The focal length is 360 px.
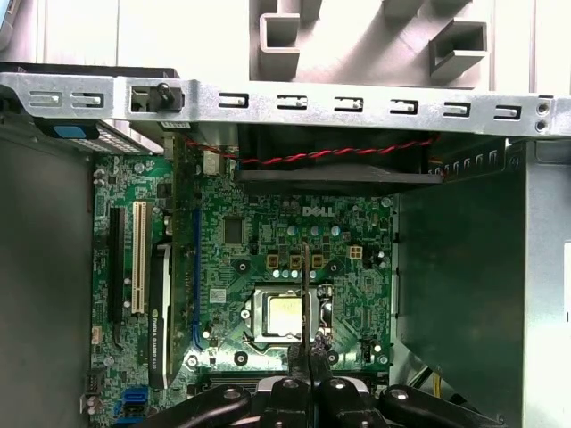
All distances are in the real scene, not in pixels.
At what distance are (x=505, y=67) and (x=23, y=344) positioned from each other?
430 mm

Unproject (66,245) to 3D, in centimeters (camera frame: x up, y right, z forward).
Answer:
(-1.9, -15.5, 24.9)

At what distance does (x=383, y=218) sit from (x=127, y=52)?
0.845 feet

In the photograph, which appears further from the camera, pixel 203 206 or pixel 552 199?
pixel 203 206

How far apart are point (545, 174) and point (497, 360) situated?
0.093 metres

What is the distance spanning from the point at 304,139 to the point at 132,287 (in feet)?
0.637

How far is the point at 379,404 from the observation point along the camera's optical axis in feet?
0.352

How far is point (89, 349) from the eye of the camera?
11.03 inches

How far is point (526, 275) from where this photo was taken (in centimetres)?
15.7

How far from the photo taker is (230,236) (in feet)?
0.946

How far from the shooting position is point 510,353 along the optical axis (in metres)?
0.165

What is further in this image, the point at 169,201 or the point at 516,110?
the point at 169,201

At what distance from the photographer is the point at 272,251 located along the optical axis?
11.40 inches

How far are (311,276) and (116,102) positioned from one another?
0.198 meters

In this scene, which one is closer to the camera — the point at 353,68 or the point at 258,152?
the point at 258,152

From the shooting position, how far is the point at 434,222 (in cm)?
24.3

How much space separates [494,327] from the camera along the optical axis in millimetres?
177

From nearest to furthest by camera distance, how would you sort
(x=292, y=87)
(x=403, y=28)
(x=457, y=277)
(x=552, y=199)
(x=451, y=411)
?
1. (x=451, y=411)
2. (x=292, y=87)
3. (x=552, y=199)
4. (x=457, y=277)
5. (x=403, y=28)

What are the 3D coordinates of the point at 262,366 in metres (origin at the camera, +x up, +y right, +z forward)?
(-0.122, -0.018, 0.290)

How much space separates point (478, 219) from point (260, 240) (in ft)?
0.529

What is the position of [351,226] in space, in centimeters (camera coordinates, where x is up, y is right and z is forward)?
(-0.7, 5.6, 29.6)

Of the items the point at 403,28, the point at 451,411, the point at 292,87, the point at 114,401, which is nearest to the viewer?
the point at 451,411

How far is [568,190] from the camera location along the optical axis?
0.517ft
